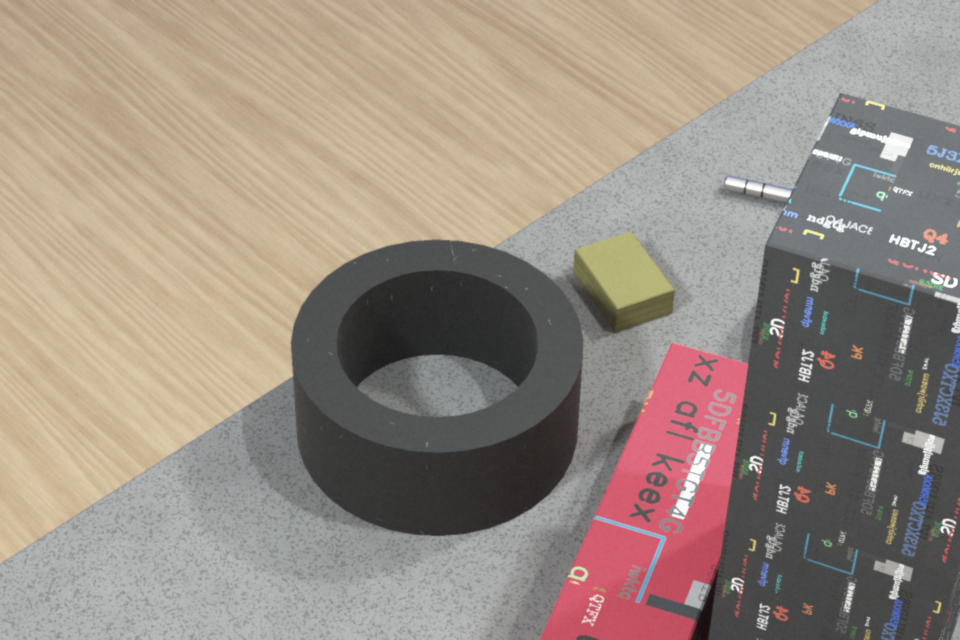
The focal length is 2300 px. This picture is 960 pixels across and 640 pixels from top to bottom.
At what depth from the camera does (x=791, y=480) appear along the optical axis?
0.710 meters

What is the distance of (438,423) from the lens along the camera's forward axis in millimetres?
837

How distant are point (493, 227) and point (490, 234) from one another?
0.41 inches

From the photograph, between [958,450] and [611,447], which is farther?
[611,447]

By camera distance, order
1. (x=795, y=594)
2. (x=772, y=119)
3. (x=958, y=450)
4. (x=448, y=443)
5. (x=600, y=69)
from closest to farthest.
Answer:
(x=958, y=450)
(x=795, y=594)
(x=448, y=443)
(x=772, y=119)
(x=600, y=69)

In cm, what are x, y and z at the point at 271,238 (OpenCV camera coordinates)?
(-20.5, -8.0, 226.2)

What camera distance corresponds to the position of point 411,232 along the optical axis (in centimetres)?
227.0

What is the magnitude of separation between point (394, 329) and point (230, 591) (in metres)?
0.130

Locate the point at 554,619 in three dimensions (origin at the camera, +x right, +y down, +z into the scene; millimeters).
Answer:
(26, 103, 788)

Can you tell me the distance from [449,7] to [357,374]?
1649mm

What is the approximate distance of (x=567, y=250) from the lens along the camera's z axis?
969 mm

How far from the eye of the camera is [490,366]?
3.025ft

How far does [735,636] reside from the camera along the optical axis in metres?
0.774

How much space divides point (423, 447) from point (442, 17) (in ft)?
5.636

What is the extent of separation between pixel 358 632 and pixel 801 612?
0.170 m

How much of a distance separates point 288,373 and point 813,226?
151.2 centimetres

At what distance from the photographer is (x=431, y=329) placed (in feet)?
3.004

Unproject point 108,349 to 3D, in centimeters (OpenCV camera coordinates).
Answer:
(-34.8, 2.8, 215.5)

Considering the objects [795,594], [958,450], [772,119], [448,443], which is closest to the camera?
[958,450]

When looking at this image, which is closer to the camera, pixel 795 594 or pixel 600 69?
pixel 795 594

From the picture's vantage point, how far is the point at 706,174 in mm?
1004

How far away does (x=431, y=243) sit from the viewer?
2.960ft

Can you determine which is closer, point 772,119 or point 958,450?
point 958,450
